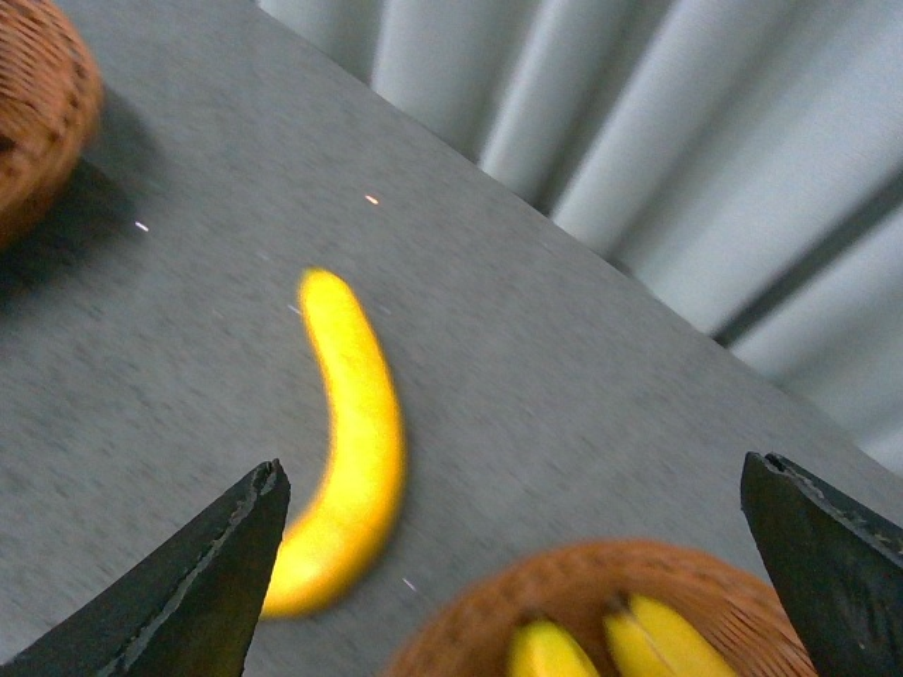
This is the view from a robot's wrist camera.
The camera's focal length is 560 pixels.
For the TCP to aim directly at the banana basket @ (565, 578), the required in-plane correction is 37 mm to the right and 124 mm down.
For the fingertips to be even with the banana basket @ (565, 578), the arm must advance 72 mm.
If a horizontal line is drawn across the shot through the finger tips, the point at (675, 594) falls below it.
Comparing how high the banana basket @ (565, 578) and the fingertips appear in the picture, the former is lower.
